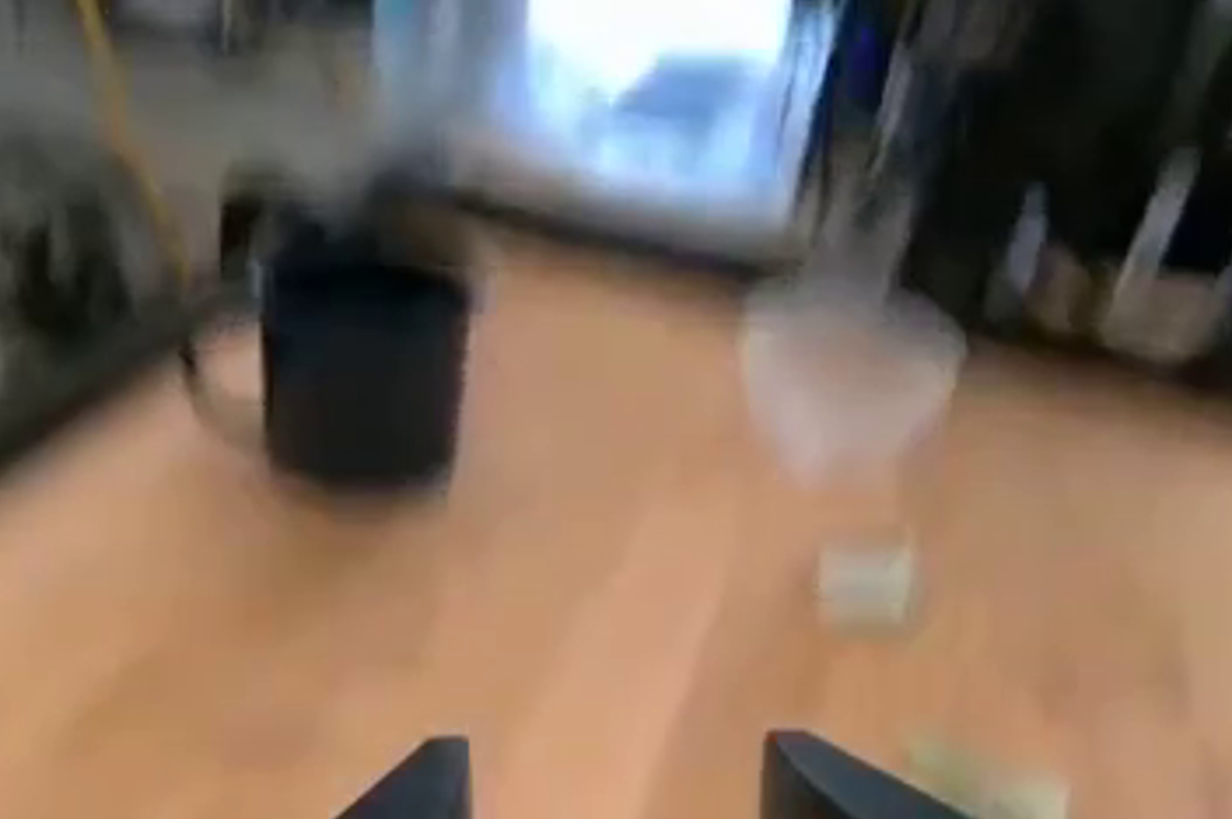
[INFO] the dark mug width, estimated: 0.08 metres
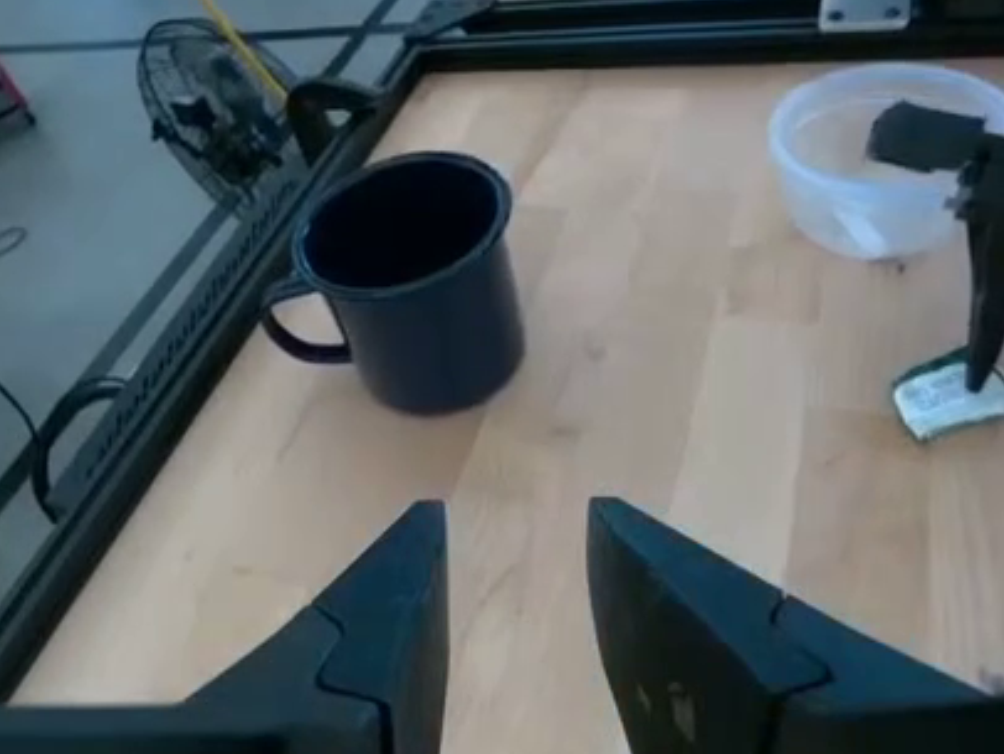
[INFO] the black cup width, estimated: 0.11 metres
